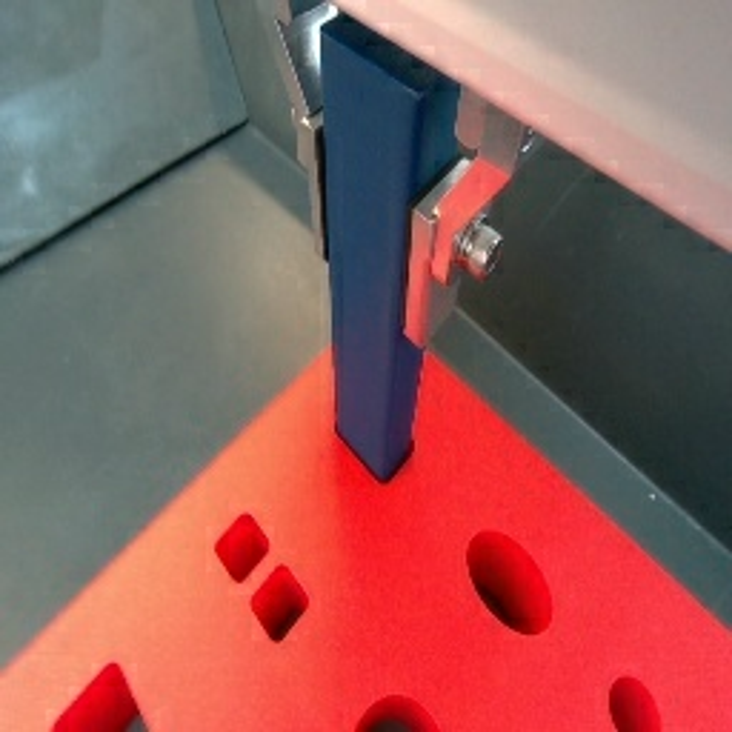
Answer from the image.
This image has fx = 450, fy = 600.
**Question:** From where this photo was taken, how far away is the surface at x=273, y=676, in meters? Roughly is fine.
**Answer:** It's 0.17 meters away.

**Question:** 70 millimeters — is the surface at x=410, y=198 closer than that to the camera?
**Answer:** no

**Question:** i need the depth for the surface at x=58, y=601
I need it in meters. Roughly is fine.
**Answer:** Somewhere near 0.23 meters.

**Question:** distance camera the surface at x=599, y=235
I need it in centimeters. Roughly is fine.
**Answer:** Looks like 24 centimeters.

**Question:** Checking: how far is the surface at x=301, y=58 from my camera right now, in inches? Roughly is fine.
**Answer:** The depth is 5 inches.

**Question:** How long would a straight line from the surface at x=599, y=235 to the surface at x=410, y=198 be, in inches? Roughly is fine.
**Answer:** roughly 7 inches

